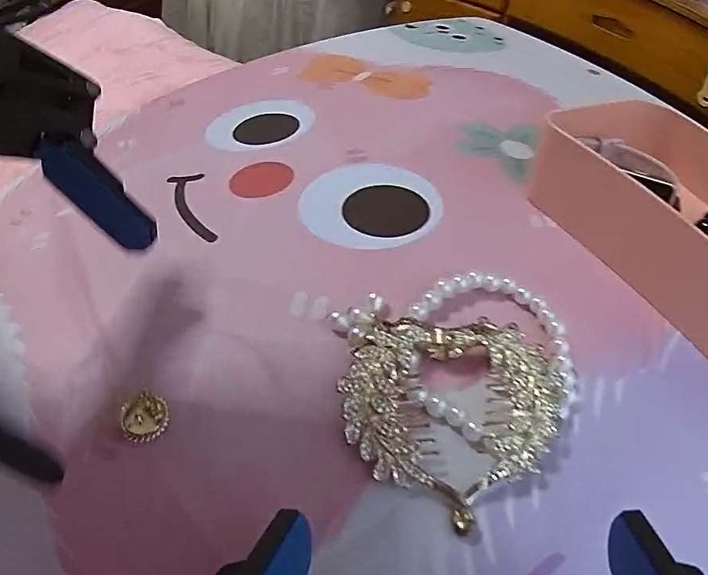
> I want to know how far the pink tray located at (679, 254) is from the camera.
0.169 m.
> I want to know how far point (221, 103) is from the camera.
0.321 m.
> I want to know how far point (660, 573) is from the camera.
0.066 m.
